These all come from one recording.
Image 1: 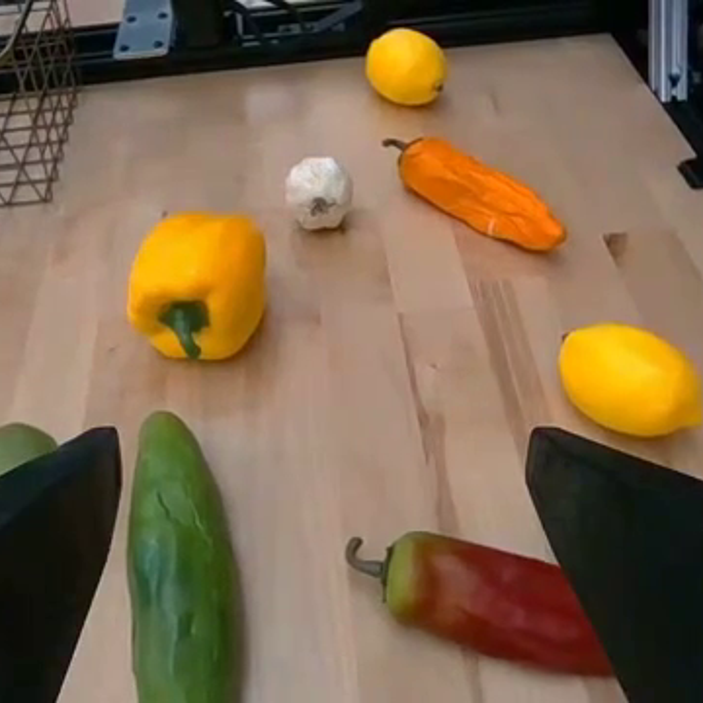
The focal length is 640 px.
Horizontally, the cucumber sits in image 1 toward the left.
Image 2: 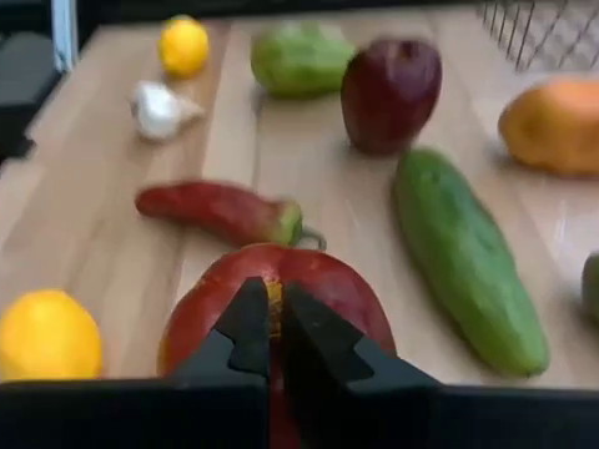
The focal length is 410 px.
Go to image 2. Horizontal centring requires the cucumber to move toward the left.
